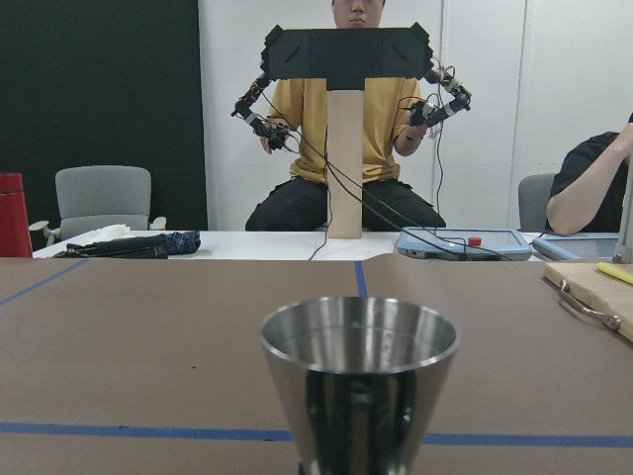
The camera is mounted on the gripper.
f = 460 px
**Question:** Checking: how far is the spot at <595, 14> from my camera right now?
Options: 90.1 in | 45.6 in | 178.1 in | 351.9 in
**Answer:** 90.1 in

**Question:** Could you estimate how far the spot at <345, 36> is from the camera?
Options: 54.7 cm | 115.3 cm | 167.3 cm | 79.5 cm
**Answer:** 115.3 cm

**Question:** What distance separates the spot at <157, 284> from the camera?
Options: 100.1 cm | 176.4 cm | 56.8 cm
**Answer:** 56.8 cm

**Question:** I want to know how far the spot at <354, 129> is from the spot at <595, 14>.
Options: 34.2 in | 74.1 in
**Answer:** 74.1 in

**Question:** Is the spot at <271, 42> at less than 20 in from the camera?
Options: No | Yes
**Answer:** No

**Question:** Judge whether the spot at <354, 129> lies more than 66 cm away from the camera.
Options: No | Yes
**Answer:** Yes

